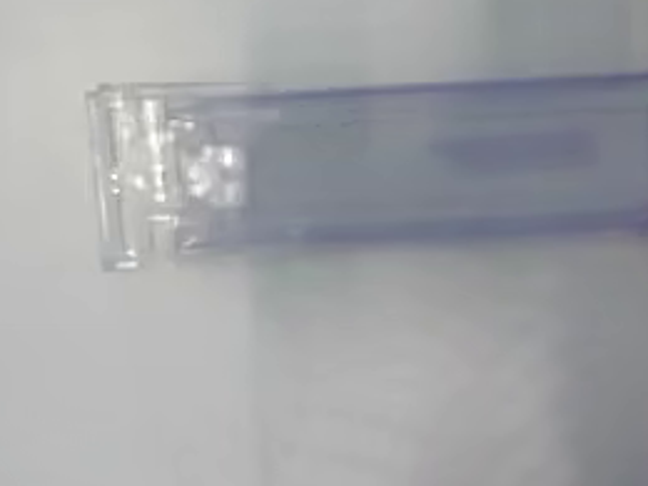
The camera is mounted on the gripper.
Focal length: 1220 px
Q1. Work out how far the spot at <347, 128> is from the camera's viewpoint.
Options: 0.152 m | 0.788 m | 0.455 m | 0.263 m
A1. 0.263 m

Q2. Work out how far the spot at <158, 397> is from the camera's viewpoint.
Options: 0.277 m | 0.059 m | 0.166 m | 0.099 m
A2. 0.277 m

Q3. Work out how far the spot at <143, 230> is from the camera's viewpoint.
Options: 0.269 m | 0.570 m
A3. 0.269 m

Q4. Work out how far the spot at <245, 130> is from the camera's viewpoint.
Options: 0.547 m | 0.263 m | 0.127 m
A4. 0.263 m

